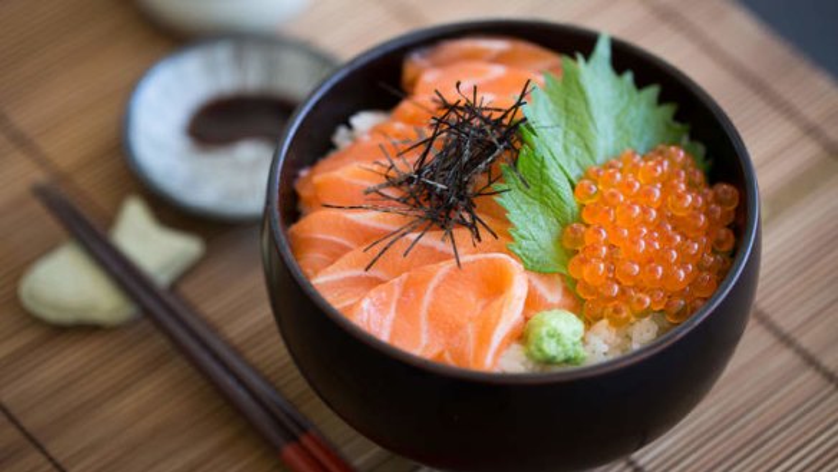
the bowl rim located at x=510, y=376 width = 13.1 cm.
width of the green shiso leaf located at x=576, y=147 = 6.2 cm.
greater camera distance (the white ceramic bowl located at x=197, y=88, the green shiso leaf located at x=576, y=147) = The white ceramic bowl.
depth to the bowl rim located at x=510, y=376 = 41.3 cm.
